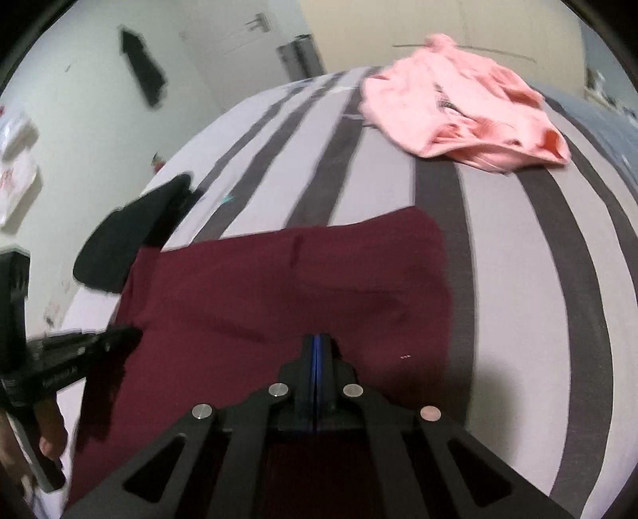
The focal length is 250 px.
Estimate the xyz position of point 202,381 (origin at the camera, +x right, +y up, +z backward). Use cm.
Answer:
(-7.0, -6.3, -12.6)

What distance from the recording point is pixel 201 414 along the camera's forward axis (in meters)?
0.063

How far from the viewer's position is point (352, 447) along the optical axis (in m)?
0.086

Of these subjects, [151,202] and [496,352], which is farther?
[151,202]

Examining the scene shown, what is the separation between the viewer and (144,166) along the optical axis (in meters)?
1.285

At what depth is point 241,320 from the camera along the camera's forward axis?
14.1cm

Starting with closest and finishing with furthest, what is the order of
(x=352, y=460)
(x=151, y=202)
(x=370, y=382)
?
1. (x=352, y=460)
2. (x=370, y=382)
3. (x=151, y=202)

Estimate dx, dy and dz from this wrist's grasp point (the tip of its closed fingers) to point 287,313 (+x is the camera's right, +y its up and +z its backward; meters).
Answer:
(-0.018, 0.016, -0.007)

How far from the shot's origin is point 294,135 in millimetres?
293

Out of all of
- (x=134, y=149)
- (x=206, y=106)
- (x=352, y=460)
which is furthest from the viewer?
(x=206, y=106)

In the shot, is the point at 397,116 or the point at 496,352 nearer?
the point at 496,352

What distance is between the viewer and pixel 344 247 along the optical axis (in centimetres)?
15.0

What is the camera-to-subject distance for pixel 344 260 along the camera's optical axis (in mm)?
144

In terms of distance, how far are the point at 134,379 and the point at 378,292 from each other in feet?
0.624

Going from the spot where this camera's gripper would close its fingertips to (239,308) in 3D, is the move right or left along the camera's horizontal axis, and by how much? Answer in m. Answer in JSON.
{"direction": "left", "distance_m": 0.049}

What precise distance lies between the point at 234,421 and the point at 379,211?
15.2cm

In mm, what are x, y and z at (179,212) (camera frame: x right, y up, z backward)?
(-177, 83, -270)

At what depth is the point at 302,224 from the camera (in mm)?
180

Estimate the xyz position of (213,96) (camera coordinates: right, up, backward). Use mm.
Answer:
(-924, 1590, -1587)

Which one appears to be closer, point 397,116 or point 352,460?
point 352,460

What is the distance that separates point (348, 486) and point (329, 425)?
0.046 meters

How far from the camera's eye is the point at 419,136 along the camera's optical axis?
19.2 centimetres

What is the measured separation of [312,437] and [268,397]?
0.021 metres

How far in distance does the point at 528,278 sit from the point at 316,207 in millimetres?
158

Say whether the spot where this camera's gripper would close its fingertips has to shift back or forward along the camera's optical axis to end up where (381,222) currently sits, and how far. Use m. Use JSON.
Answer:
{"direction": "forward", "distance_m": 0.025}

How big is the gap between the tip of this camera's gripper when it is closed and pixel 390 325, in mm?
39

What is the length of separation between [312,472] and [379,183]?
195mm
